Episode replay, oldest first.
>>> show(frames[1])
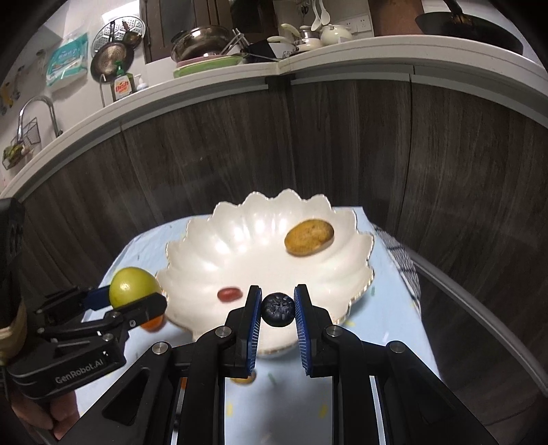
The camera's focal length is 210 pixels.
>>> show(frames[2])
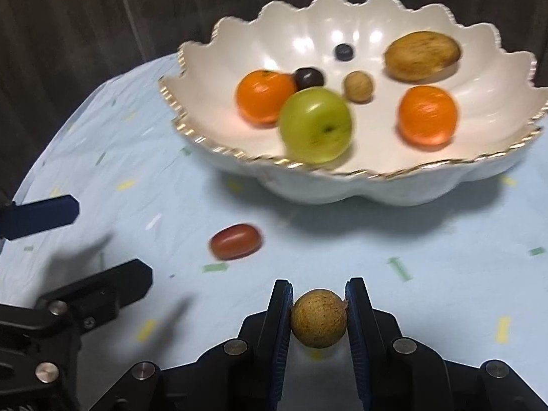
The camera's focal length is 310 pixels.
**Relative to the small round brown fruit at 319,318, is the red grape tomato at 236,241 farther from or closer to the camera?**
Farther

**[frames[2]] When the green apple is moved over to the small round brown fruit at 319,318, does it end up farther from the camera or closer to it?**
Closer

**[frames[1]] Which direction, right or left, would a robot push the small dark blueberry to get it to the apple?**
Left

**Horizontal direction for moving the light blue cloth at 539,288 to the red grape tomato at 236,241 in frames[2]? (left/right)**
Left

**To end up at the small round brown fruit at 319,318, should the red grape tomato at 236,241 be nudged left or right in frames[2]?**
Right

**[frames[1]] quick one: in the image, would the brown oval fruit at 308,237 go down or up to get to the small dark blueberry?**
Down

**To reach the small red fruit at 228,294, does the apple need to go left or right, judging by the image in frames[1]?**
Right

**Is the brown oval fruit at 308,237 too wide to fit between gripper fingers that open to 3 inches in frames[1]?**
No

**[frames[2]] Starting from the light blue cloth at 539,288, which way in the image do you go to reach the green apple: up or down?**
Up

